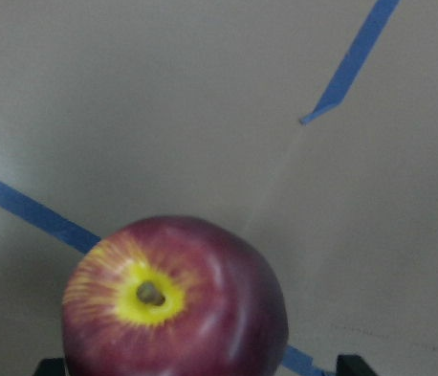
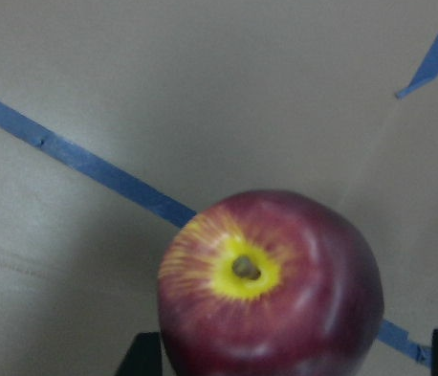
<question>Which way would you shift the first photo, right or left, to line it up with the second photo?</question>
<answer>right</answer>
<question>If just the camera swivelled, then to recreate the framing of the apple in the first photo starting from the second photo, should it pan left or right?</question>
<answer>right</answer>
